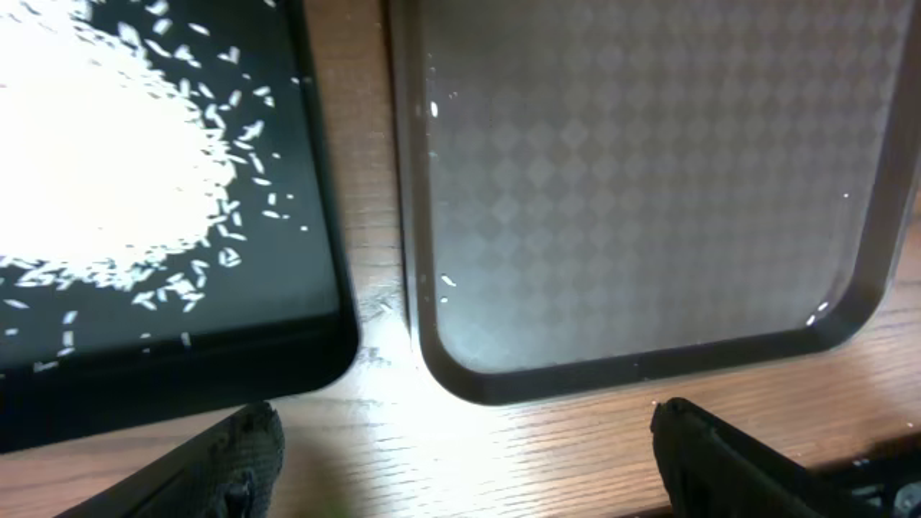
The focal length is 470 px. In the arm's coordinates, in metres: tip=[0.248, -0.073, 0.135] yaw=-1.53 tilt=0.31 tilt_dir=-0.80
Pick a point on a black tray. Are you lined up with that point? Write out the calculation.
Black tray: pixel (659, 146)
Spot straight below the gripper: (394, 255)
Error right in the image ≈ 0.139 m
Error up in the image ≈ 0.054 m
Image right, in the arm's axes = (cos(yaw), sin(yaw)) = (cos(-1.53), sin(-1.53)) = (0.041, -0.999)
Image up, in the arm's axes = (-sin(yaw), cos(yaw)) = (0.999, 0.041)
Move = error right * image right + error up * image up = 0.139 * (0.041, -0.999) + 0.054 * (0.999, 0.041) = (0.060, -0.137) m
Goal = tip + move = (0.248, -0.073) + (0.060, -0.137) = (0.308, -0.210) m
Length of the move = sqrt(0.060^2 + (-0.137)^2) = 0.150 m
Lined up (within 0.02 m)? 0.150 >= 0.02, so no
